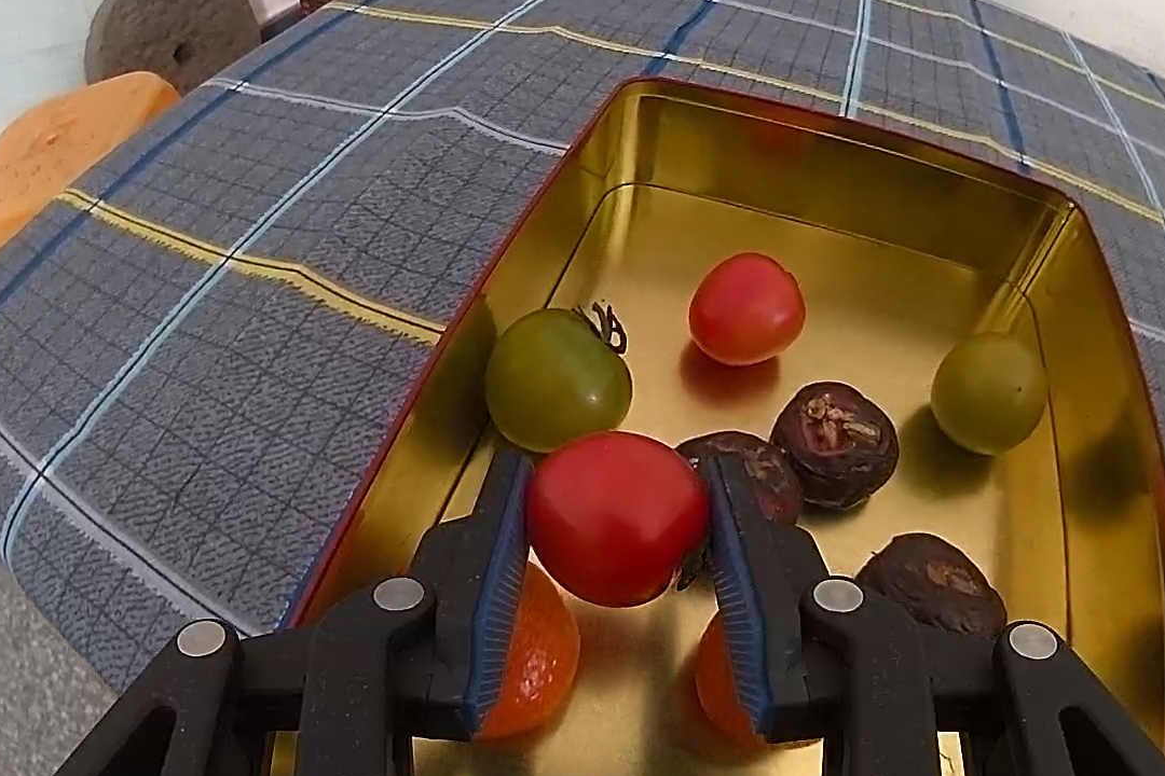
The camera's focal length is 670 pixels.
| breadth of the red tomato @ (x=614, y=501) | 28 millimeters |
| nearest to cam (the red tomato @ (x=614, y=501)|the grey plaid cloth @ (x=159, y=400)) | the red tomato |
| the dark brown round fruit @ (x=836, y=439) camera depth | 158 millimeters |
